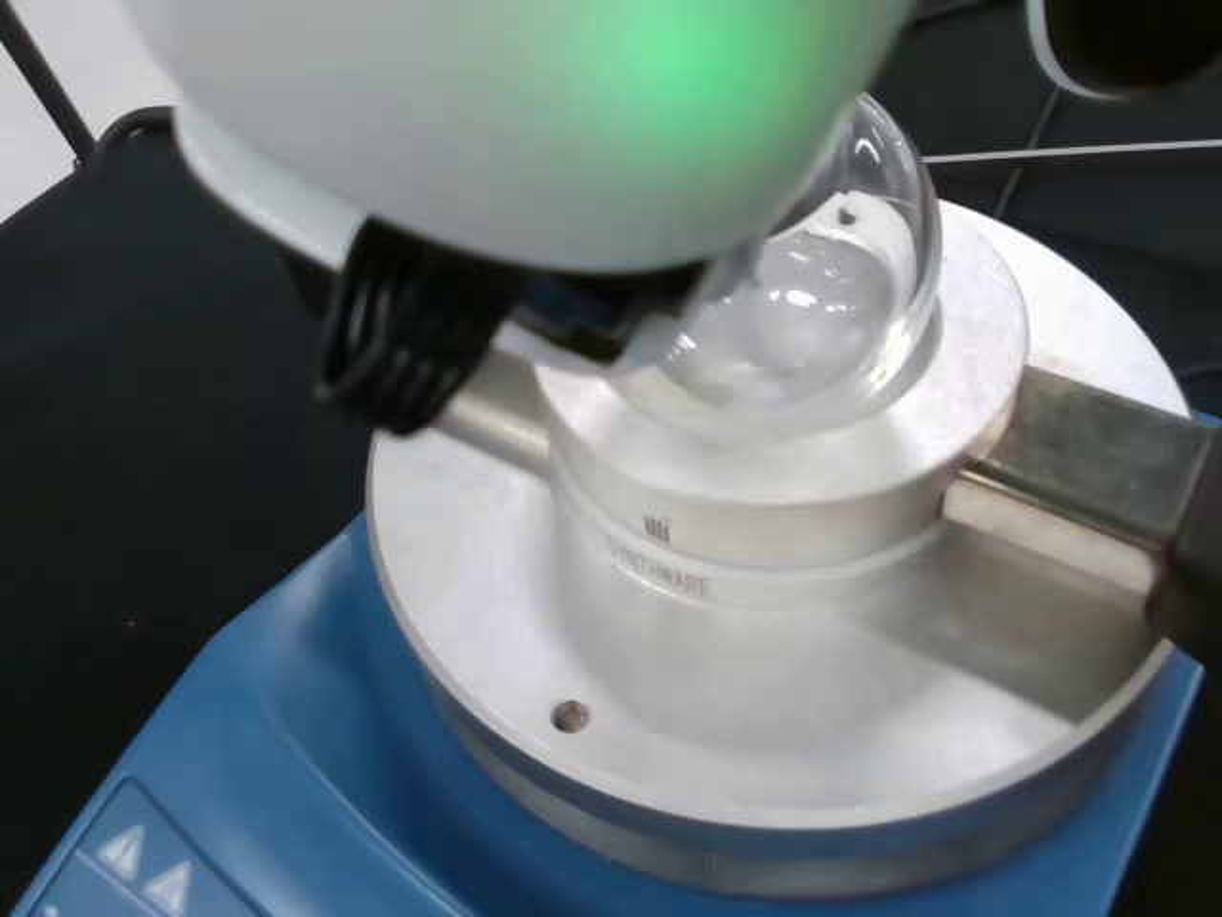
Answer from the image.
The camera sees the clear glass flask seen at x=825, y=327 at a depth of 16.0 cm.
